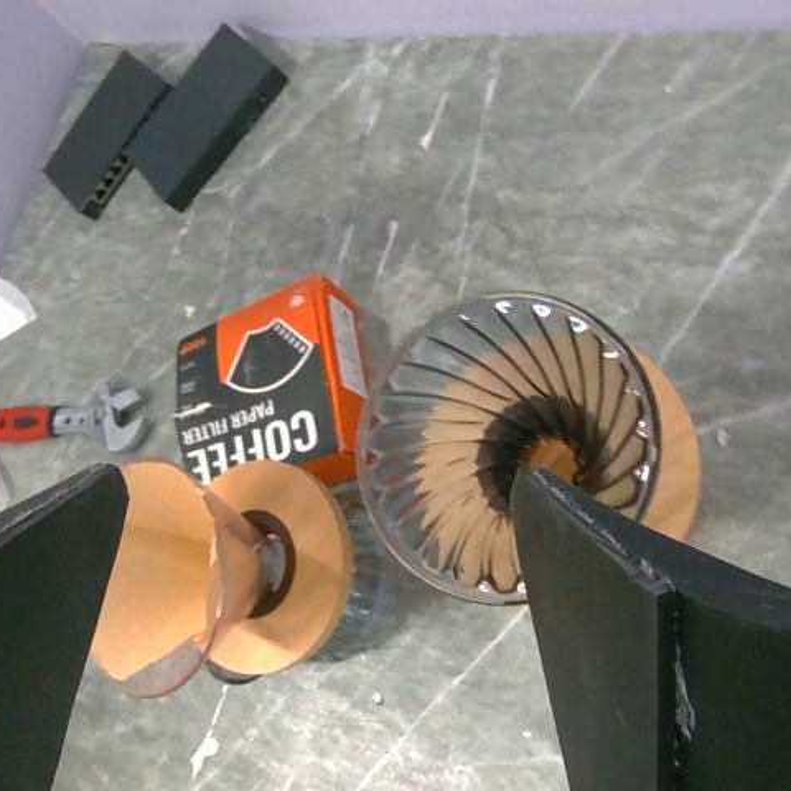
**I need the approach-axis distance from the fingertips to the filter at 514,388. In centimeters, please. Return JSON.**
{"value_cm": 10.9}

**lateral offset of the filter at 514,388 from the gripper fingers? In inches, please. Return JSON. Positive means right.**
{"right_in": 2.9}

